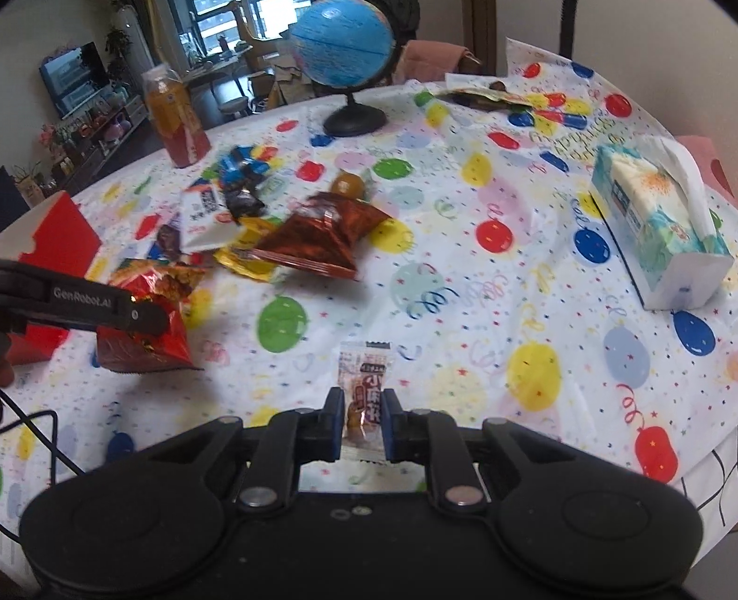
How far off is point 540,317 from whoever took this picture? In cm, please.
24.1cm.
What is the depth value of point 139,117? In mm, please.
3076mm.
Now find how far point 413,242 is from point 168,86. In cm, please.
44.7cm.
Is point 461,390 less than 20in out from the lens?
Yes.
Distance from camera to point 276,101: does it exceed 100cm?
Yes.
